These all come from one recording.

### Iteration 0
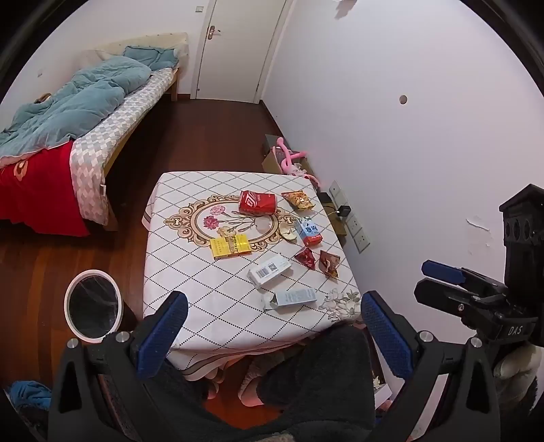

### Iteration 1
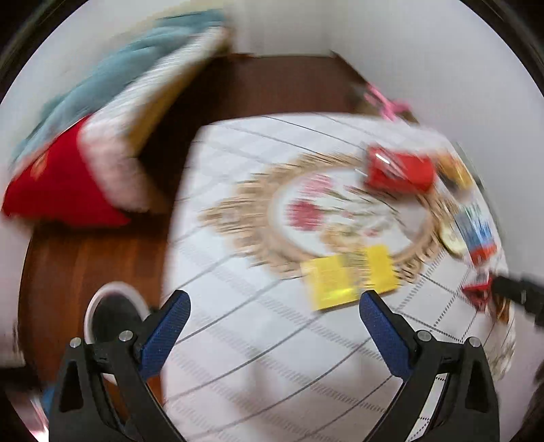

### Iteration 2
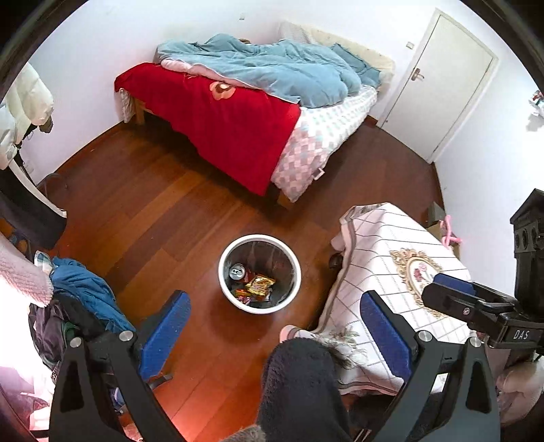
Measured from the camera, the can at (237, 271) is 27.1 inches away.
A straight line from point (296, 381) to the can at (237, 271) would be 17.6 inches long.
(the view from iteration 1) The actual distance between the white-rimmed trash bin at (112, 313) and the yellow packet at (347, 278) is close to 23.8 inches.
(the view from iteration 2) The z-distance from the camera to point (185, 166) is 43.6 inches.
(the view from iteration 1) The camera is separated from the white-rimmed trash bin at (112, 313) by 16.7 inches.
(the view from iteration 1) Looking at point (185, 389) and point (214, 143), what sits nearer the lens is point (185, 389).
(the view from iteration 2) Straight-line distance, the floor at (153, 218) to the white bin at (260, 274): 23.0 inches.
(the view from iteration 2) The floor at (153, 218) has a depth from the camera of 35.1 inches.
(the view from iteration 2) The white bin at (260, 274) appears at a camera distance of 32.2 inches.
